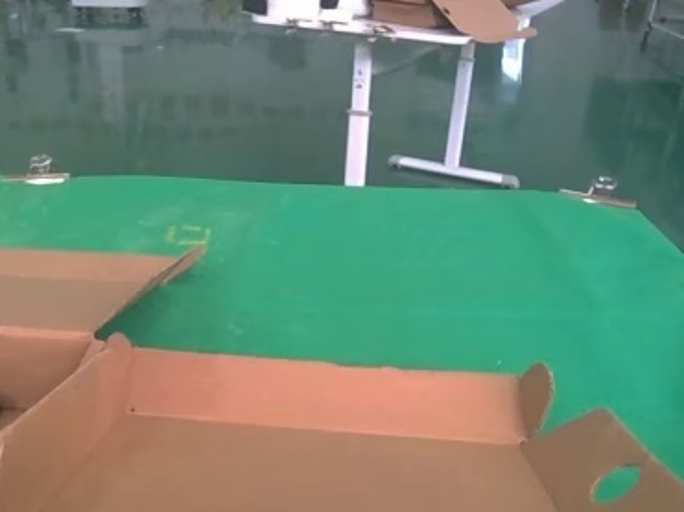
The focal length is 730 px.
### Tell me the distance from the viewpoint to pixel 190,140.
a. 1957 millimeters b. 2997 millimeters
b. 2997 millimeters

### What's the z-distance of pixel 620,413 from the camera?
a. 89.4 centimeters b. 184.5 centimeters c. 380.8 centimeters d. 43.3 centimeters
d. 43.3 centimeters

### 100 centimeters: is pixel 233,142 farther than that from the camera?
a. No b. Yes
b. Yes

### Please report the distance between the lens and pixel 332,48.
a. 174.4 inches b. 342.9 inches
a. 174.4 inches

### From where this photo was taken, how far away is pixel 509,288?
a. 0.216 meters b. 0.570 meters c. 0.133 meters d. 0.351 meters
b. 0.570 meters

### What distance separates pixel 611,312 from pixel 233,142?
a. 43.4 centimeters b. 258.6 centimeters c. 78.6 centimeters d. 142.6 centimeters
b. 258.6 centimeters

